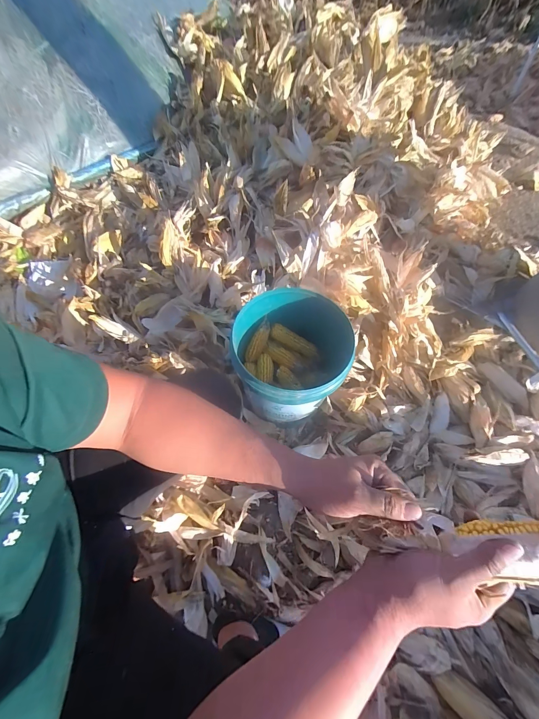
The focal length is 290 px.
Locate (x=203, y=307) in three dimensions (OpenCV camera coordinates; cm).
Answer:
(-22.9, -18.1, 101.6)

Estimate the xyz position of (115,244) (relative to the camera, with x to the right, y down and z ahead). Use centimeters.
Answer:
(-64.2, -47.8, 122.3)

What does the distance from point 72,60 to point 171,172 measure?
734 millimetres

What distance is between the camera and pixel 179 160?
1.46 metres

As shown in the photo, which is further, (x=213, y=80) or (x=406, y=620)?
(x=213, y=80)

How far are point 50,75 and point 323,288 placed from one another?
1842 mm

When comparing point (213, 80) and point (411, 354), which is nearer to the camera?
point (411, 354)

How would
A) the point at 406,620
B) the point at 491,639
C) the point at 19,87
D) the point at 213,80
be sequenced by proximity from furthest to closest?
the point at 213,80 → the point at 19,87 → the point at 491,639 → the point at 406,620

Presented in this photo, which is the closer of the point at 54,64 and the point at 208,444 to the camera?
the point at 208,444

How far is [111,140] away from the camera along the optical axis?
160.5 cm

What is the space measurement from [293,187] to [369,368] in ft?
2.50

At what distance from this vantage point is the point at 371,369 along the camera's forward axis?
1071 millimetres

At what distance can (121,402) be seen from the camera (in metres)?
0.36

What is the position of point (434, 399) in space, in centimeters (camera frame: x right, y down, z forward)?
(57.3, 13.9, 102.2)

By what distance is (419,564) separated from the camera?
0.915ft

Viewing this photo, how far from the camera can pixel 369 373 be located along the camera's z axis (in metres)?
1.08

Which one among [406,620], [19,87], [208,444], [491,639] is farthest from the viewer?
[19,87]

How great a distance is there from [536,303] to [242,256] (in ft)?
3.65

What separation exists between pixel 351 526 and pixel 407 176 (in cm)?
125.8

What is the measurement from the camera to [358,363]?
1076 mm

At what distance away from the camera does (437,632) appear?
700 mm

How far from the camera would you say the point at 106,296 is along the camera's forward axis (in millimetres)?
1118

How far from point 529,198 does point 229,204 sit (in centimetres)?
178.9
